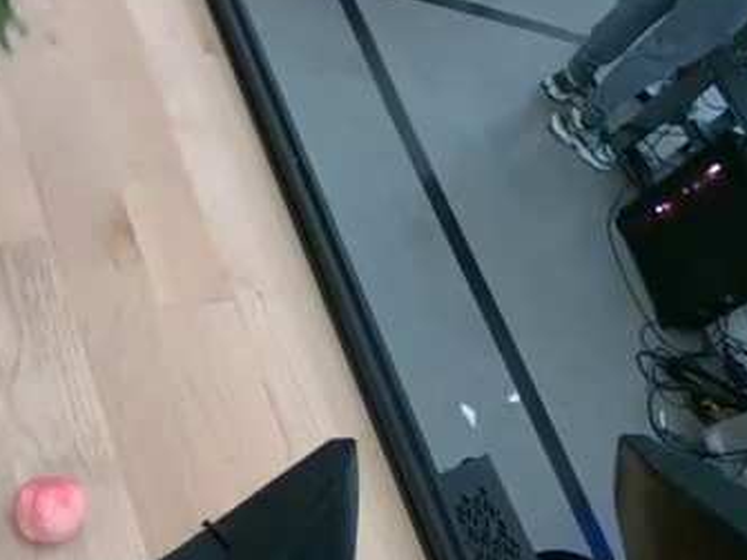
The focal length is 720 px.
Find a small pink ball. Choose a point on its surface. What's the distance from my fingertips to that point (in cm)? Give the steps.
Where the fingertips would meet: pixel (482, 466), depth ≈ 10.9 cm
Small pink ball: pixel (47, 509), depth ≈ 31.4 cm
Forward = object depth − fingertip depth = 31.4 − 10.9 = 20.5 cm
Right of the fingertips ≈ -17.0 cm
Down from the fingertips ≈ 5.4 cm
Straight-line distance = √(forward² + right² + down²) = √(20.5² + (-17.0)² + 5.4²) = 27.2 cm
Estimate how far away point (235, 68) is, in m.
0.534
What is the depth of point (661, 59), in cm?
234.5
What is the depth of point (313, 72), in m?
1.959
